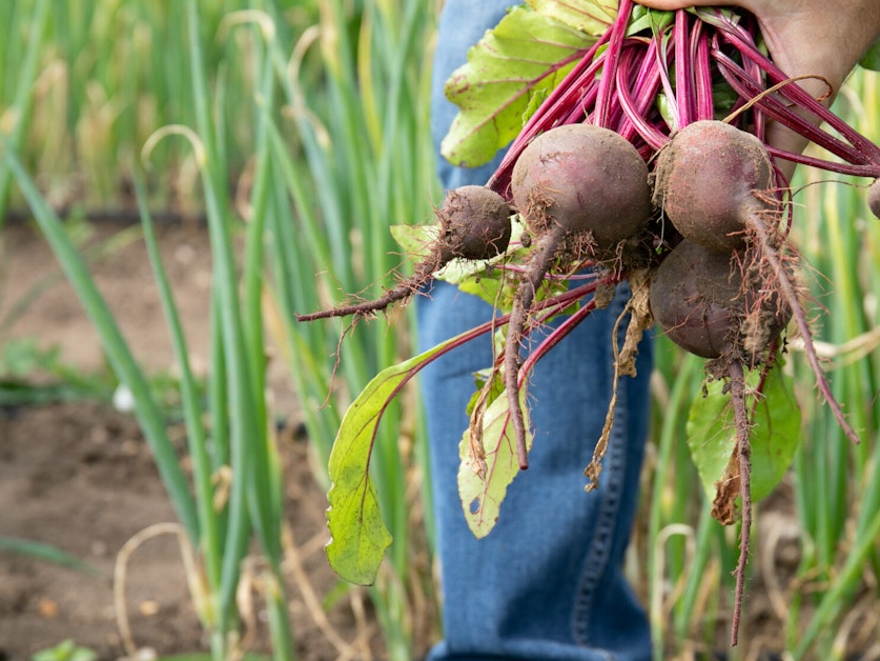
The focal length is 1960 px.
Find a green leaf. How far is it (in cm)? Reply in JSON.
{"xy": [356, 481], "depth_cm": 96.9}
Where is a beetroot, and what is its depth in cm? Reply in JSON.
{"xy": [452, 241], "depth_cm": 95.1}
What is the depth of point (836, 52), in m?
0.99
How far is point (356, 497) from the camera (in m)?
0.97
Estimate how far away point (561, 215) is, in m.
0.91
